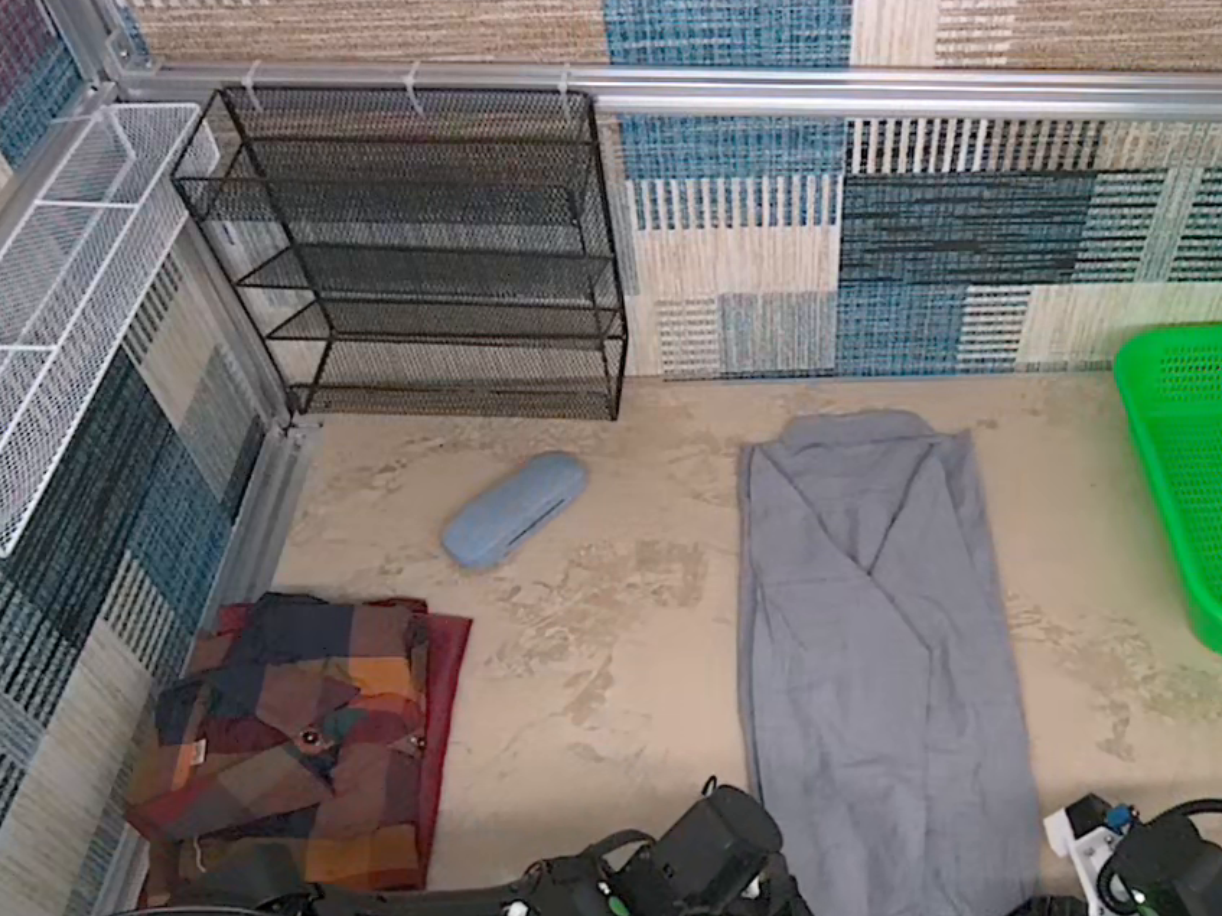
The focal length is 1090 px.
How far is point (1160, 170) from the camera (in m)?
1.079
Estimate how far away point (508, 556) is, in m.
1.085
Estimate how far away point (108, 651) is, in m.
0.948
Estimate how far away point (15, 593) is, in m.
0.833
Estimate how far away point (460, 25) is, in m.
0.941
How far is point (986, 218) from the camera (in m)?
1.121
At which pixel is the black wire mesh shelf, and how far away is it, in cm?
(400, 254), 113.8 cm
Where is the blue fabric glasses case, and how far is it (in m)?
(541, 488), 1.113 m
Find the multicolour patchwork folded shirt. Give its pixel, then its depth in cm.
(207, 724), 91.9 cm
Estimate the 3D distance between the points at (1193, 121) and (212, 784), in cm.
104.9
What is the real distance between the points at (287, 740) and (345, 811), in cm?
7.9
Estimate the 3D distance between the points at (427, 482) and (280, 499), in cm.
15.9
